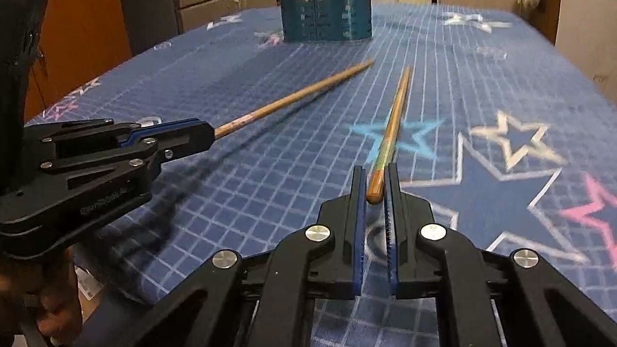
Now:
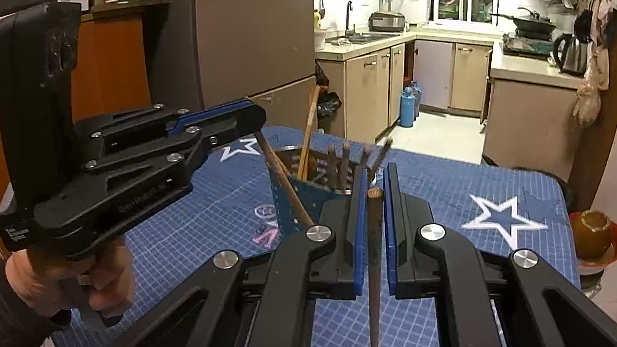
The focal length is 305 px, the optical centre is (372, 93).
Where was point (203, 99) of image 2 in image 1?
out of view
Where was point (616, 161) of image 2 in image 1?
[564, 39]
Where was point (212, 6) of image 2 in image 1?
out of view
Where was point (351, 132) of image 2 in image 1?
hidden
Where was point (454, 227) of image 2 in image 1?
[434, 24]
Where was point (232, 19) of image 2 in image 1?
out of view
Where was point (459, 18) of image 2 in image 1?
out of view
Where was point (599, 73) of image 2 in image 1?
out of view
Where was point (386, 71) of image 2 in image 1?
out of view
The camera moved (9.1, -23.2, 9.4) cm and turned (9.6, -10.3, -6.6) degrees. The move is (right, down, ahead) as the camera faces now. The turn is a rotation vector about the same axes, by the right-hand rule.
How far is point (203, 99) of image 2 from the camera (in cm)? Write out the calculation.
Same point in image 1: out of view, so can't triangulate
Depth: about 82.5 cm
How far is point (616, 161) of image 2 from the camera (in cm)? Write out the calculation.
Same point in image 1: (564, 39)
Lens distortion: too large to triangulate
Depth: about 94.6 cm
